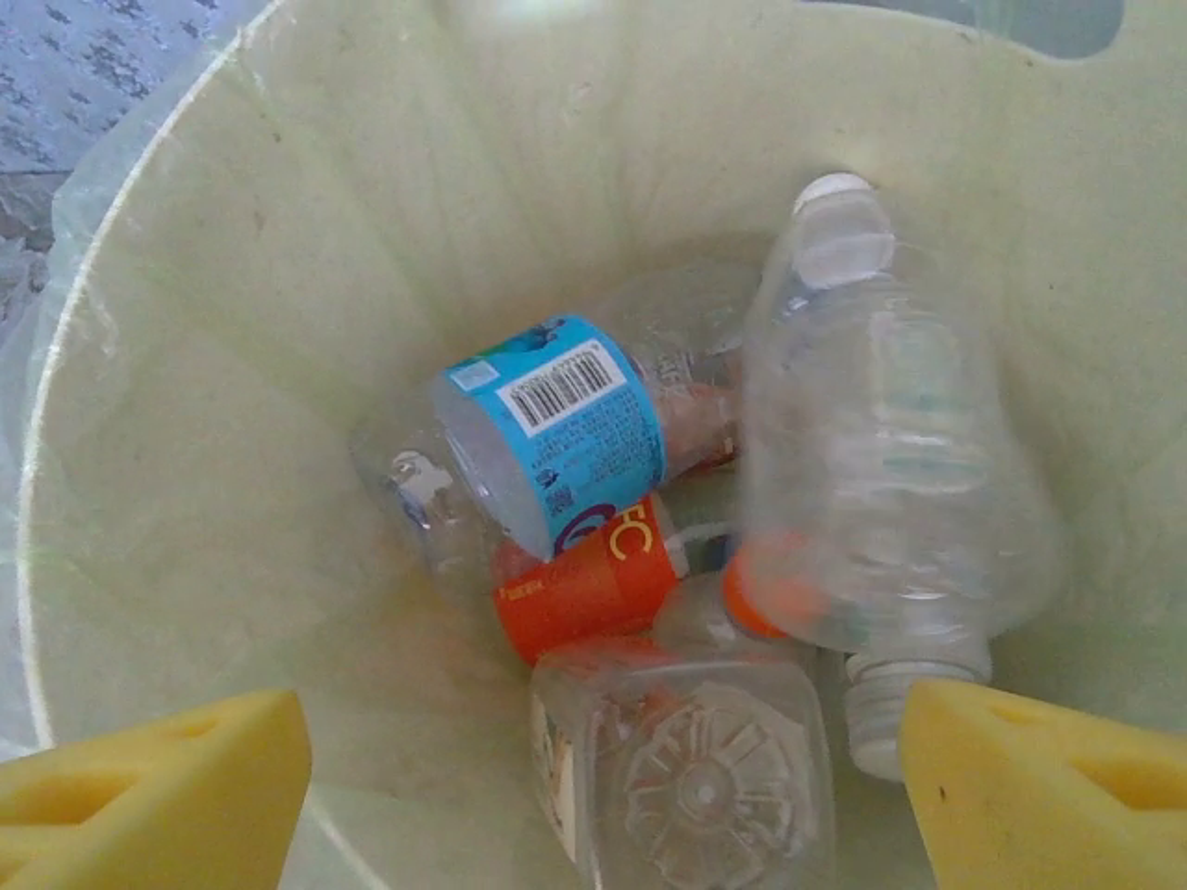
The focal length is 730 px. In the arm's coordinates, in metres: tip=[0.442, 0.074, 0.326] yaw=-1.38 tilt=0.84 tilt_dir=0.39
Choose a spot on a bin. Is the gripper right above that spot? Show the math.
Bin: pixel (186, 371)
Spot straight below the gripper: (678, 721)
Gap right in the picture ≈ -0.113 m
Gap up in the picture ≈ 0.084 m
Picture right, in the arm's axes = (cos(yaw), sin(yaw)) = (cos(-1.38), sin(-1.38)) = (0.190, -0.982)
Picture up, in the arm's axes = (-sin(yaw), cos(yaw)) = (0.982, 0.190)
Move = gap right · picture right + gap up · picture up = -0.113 · (0.190, -0.982) + 0.084 · (0.982, 0.190) = (0.061, 0.127) m
Target = tip + move = (0.442, 0.074) + (0.061, 0.127) = (0.503, 0.201) m
Length of the move = √(0.061² + 0.127²) = 0.141 m
Lined up (within 0.02 m)? 0.141 ≥ 0.02, so no
